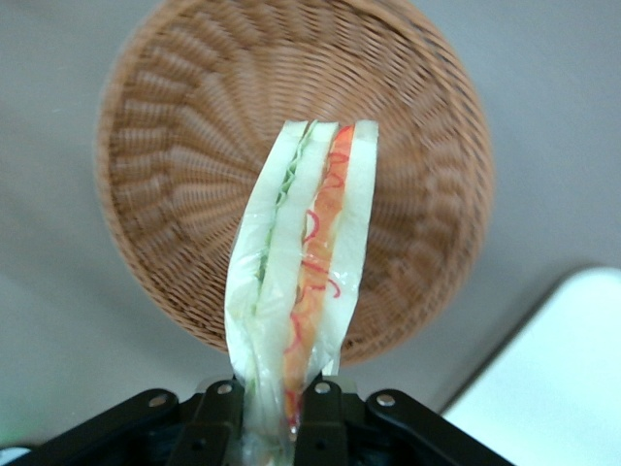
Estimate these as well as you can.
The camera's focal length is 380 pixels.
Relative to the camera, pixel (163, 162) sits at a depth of 0.322 m.
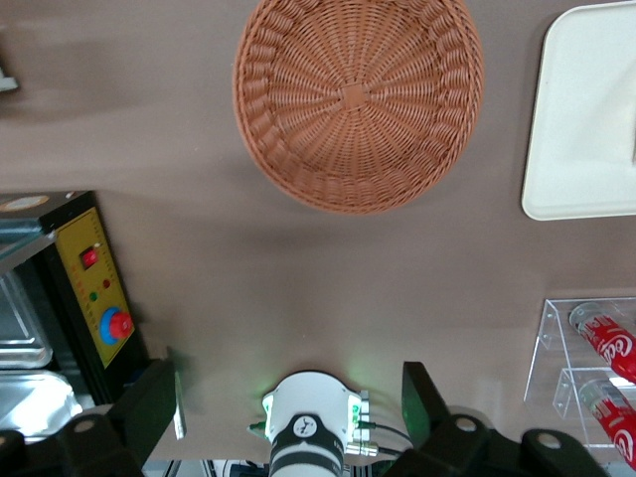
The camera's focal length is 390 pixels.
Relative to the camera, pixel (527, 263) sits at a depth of 0.597 m.
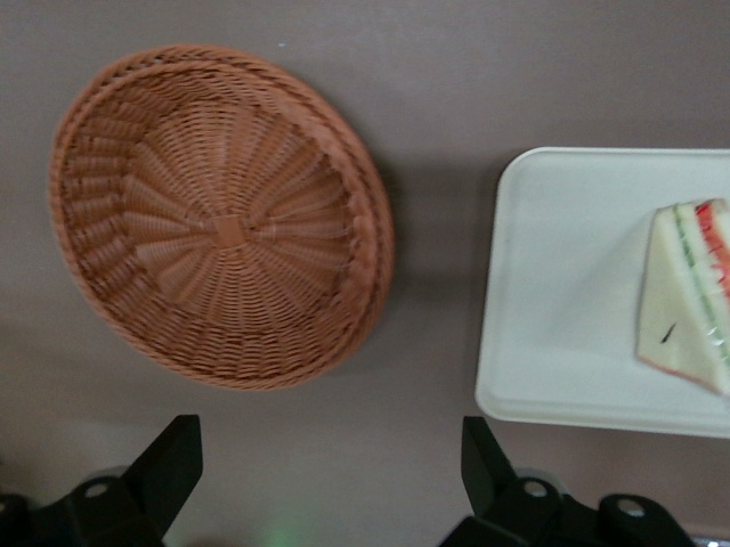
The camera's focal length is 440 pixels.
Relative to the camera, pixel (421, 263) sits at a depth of 0.403 m.
